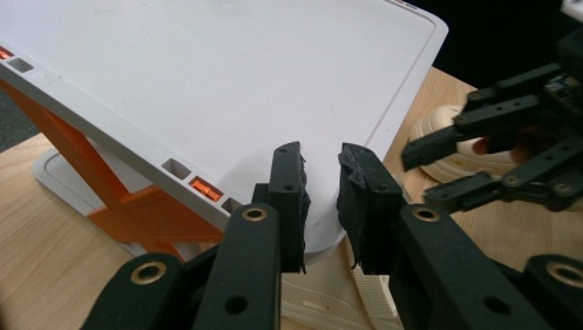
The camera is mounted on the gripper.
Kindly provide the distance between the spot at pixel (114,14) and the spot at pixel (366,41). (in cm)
Around 14.9 cm.

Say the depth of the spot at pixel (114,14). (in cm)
Close to 16.0 cm.

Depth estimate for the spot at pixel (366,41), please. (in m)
Its depth is about 0.194 m.

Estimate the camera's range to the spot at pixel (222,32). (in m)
Estimated at 0.170 m.

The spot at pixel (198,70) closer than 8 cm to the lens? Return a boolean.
False

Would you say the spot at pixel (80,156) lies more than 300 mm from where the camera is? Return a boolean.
False

